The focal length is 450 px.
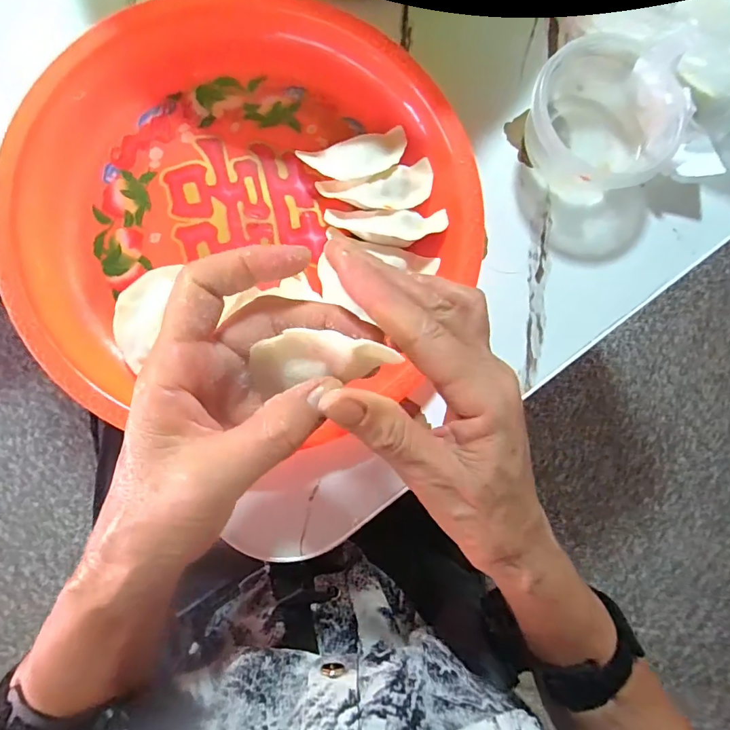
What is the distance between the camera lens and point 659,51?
0.31 m

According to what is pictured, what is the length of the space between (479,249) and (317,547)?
0.735 ft

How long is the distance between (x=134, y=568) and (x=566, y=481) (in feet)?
3.29

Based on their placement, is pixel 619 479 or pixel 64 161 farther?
pixel 619 479

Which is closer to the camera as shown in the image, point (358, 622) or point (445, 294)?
point (445, 294)

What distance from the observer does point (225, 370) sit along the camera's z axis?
0.19m

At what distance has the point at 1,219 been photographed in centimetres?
26.7

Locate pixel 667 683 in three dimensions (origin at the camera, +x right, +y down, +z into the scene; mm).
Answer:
(607, 640, 928)

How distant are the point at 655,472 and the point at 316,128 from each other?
103.0 centimetres

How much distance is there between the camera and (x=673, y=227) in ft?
1.12

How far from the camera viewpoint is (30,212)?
0.28 metres

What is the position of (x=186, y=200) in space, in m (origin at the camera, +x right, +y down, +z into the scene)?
(-0.121, -0.111, 0.303)

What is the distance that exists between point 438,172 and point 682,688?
1.14 m

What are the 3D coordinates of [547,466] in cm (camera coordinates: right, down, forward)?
(40.6, 22.6, 101.6)

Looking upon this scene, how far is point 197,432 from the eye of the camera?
17.3cm

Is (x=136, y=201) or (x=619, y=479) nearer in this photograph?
(x=136, y=201)

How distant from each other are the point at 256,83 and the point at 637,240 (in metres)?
0.30

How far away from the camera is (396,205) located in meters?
0.30

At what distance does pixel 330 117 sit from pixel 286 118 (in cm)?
3.0

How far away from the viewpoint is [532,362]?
1.063 feet

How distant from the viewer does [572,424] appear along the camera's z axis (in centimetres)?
101.0

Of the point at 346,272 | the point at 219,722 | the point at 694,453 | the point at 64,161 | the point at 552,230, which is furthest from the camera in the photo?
the point at 694,453

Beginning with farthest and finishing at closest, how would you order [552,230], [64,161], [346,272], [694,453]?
[694,453], [552,230], [64,161], [346,272]
